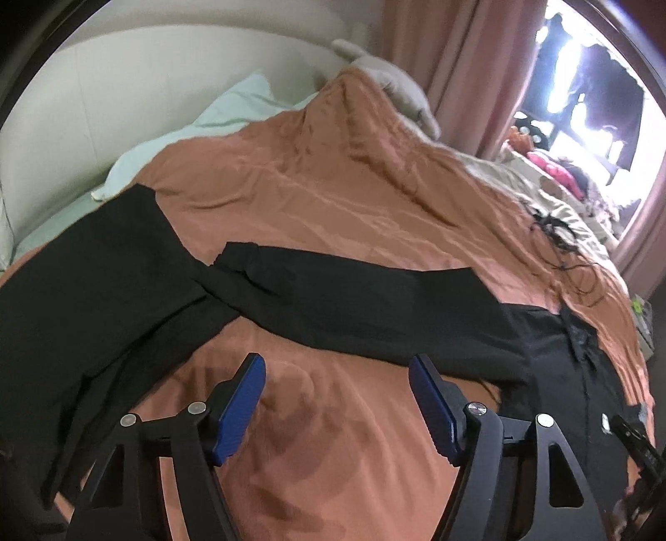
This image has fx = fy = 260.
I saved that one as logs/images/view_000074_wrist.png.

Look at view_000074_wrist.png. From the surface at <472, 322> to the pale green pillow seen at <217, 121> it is 0.696 metres.
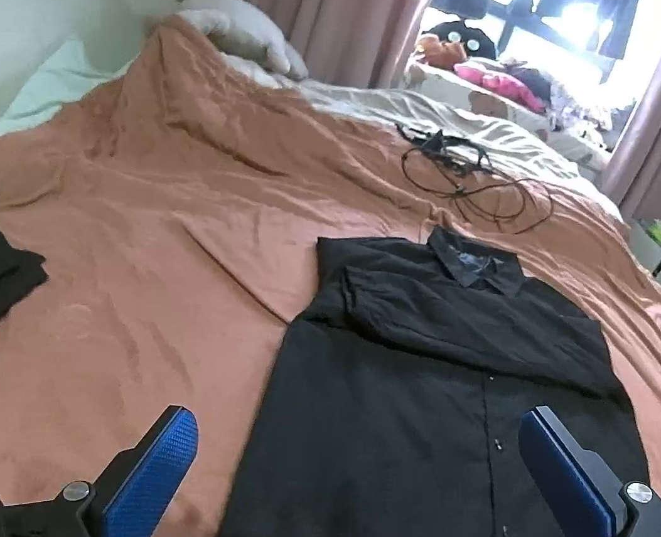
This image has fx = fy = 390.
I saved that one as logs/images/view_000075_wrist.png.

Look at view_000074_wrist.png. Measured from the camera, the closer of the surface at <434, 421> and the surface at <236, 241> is the surface at <434, 421>.
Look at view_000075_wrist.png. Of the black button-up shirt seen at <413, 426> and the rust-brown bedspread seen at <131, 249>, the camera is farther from the rust-brown bedspread.
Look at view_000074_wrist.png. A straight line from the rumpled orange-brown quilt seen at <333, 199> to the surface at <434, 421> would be 0.444 metres long.
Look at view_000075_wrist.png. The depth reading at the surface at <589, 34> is 1.465 metres.
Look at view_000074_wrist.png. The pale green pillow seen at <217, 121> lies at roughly 0.501 metres from the camera.
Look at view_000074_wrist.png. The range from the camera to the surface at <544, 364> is 0.278 metres.
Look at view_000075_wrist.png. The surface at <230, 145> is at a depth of 0.774 metres.
